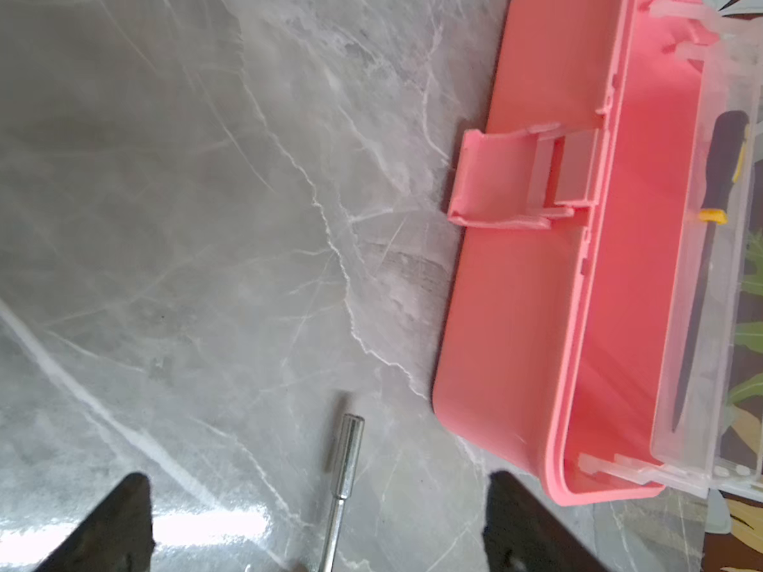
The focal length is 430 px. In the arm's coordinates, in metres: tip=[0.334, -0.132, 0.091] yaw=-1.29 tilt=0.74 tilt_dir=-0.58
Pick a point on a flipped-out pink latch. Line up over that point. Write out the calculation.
Flipped-out pink latch: at (523, 183)
Where the gripper would land: (188, 399)
Error right in the picture ≈ 0.152 m
Error up in the picture ≈ 0.082 m
Picture right, in the arm's axes = (cos(yaw), sin(yaw)) = (cos(-1.29), sin(-1.29)) = (0.277, -0.961)
Picture up, in the arm's axes = (-sin(yaw), cos(yaw)) = (0.961, 0.277)
Move = error right × picture right + error up × picture up = 0.152 × (0.277, -0.961) + 0.082 × (0.961, 0.277) = (0.121, -0.123) m
Target = tip + move = (0.334, -0.132) + (0.121, -0.123) = (0.455, -0.255) m
Distance to move = √(0.121² + (-0.123)²) = 0.173 m
Lined up to begin with (within 0.02 m)? 0.173 ≥ 0.02, so no
